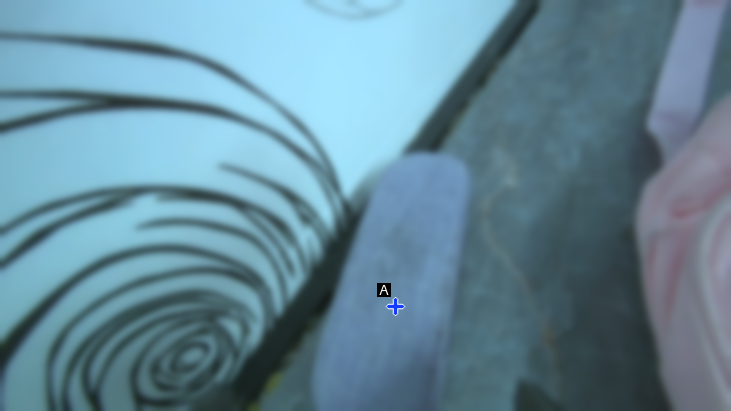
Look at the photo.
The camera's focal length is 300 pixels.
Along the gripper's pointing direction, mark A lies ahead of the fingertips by 54 millimeters.
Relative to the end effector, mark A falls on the right.
